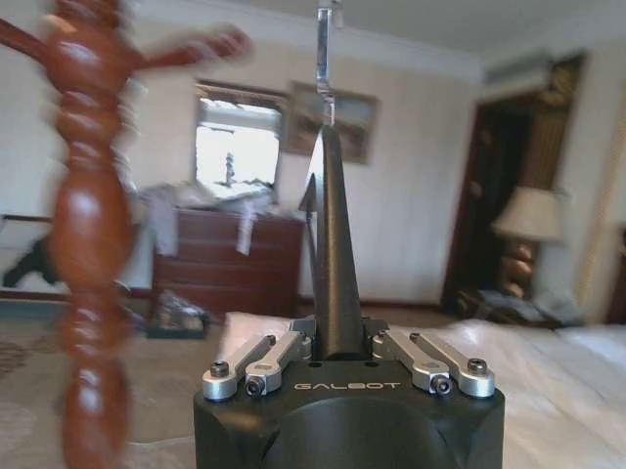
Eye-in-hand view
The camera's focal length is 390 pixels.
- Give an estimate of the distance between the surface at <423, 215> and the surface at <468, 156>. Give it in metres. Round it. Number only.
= 0.7
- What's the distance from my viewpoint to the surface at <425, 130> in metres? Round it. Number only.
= 3.7
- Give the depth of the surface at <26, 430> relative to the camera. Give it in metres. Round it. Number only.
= 1.7
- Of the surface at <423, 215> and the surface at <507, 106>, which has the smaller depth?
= surface at <507, 106>
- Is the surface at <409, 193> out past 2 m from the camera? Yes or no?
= yes
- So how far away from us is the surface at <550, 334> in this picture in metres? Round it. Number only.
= 1.8
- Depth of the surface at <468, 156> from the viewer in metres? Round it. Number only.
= 3.7
